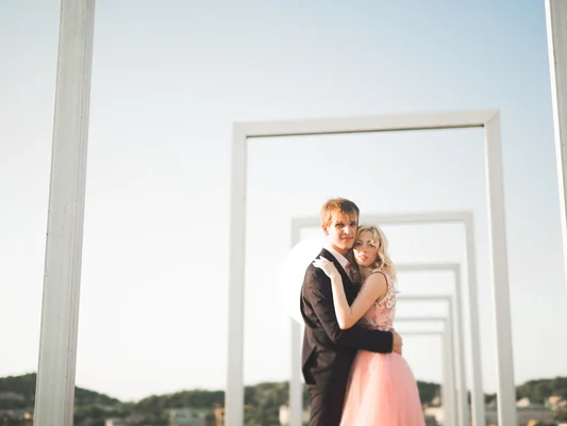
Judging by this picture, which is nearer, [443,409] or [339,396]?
[339,396]

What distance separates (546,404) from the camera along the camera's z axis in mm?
6600

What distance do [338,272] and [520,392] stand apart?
1.86 meters

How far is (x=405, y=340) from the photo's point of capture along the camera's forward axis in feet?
32.3

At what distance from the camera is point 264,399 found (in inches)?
316

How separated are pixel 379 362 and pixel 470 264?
8.81ft

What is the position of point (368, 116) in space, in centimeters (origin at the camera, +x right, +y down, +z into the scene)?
(42, -48, 378)

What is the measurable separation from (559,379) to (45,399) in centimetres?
415

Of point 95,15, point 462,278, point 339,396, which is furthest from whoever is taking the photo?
point 462,278

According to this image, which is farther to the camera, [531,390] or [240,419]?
[531,390]

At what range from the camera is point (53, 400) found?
262 centimetres

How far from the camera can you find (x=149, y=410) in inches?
690

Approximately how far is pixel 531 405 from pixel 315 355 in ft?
11.9

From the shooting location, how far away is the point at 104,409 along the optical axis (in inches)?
701

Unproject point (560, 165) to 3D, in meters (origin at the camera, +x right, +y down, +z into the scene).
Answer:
(0.92, -0.16, 2.52)

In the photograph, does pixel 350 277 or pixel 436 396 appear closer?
pixel 350 277

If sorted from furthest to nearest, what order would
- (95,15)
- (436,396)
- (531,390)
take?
(436,396) > (531,390) > (95,15)

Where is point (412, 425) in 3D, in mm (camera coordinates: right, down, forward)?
(592, 976, 3482)

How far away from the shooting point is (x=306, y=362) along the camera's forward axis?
140 inches

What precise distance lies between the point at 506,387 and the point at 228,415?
134 cm

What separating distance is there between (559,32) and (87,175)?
1.76 meters

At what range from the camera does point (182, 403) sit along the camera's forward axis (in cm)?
1579

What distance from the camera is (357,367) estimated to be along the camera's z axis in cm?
352
